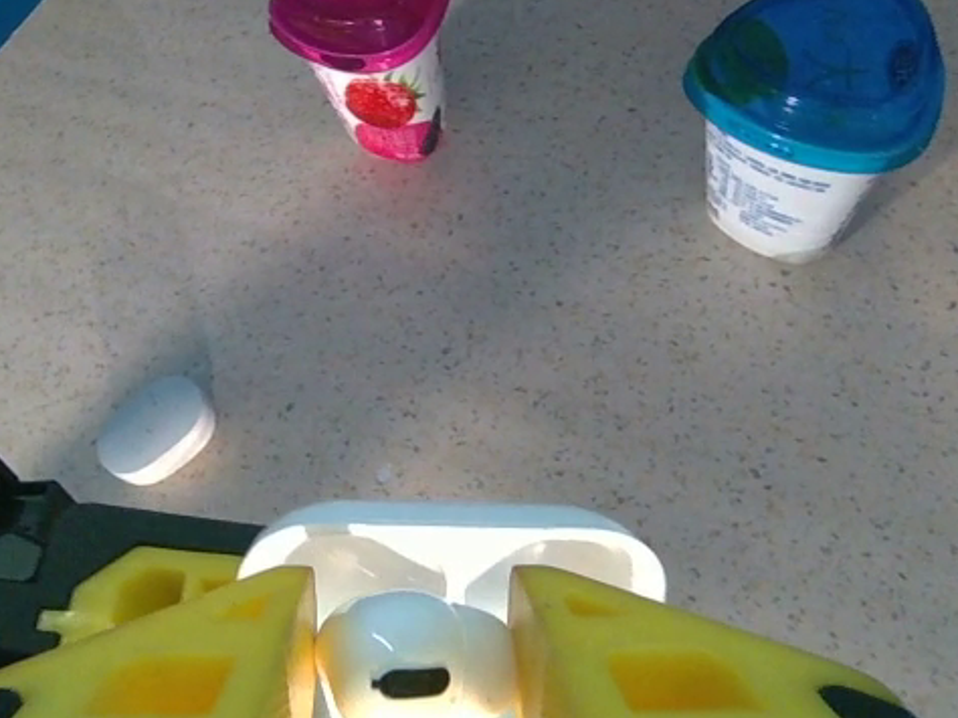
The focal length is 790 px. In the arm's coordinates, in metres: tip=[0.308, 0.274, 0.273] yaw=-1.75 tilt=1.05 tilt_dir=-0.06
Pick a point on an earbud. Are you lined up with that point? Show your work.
Earbud: pixel (403, 680)
Going straight down, the gripper lands at: (412, 607)
Offset right in the picture: about 0.001 m
Offset up in the picture: about -0.009 m
Picture right, in the arm's axes = (cos(yaw), sin(yaw)) = (cos(-1.75), sin(-1.75)) = (-0.178, -0.984)
Picture up, in the arm's axes = (-sin(yaw), cos(yaw)) = (0.984, -0.178)
Move = offset right * picture right + offset up * picture up = 0.001 * (-0.178, -0.984) + (-0.009) * (0.984, -0.178) = (-0.009, 0.001) m
New position = tip + move = (0.308, 0.274) + (-0.009, 0.001) = (0.299, 0.275) m
Distance to move = sqrt((-0.009)^2 + 0.001^2) = 0.009 m
Lined up (within 0.02 m)? 0.009 < 0.02, so yes
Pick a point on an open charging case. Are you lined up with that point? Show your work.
Open charging case: pixel (449, 532)
Going straight down, the gripper lands at: (412, 607)
Offset right in the picture: about 0.003 m
Offset up in the picture: about 0.013 m
Picture right, in the arm's axes = (cos(yaw), sin(yaw)) = (cos(-1.75), sin(-1.75)) = (-0.178, -0.984)
Picture up, in the arm's axes = (-sin(yaw), cos(yaw)) = (0.984, -0.178)
Move = offset right * picture right + offset up * picture up = 0.003 * (-0.178, -0.984) + 0.013 * (0.984, -0.178) = (0.012, -0.005) m
New position = tip + move = (0.308, 0.274) + (0.012, -0.005) = (0.320, 0.269) m
Distance to move = sqrt(0.012^2 + (-0.005)^2) = 0.013 m
Lined up (within 0.02 m)? 0.013 < 0.02, so yes
